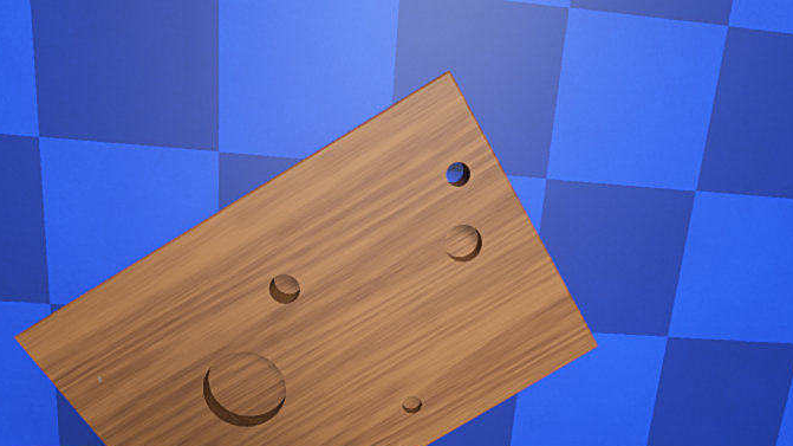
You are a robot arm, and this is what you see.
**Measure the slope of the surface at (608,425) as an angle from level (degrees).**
0

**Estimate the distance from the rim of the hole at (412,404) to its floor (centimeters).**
0.3

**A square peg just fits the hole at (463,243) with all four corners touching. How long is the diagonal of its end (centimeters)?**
1.0

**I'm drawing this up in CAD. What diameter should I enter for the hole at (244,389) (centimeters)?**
2.2

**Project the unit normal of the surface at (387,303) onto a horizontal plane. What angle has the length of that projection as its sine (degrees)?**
0

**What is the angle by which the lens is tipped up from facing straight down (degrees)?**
10

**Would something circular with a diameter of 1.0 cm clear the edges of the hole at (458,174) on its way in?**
No

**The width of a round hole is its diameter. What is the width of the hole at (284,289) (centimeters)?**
0.8

